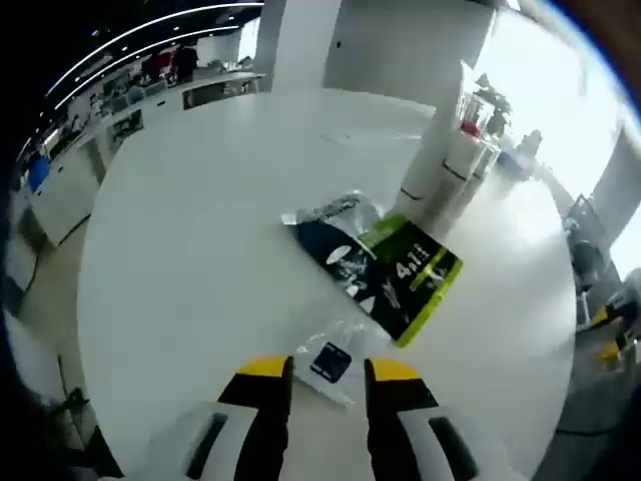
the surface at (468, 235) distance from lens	9 inches
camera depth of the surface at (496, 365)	5 inches
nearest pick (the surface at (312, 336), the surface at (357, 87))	The surface at (312, 336)
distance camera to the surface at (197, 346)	5 inches
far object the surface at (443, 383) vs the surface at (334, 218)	The surface at (334, 218)
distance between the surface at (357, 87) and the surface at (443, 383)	125 inches
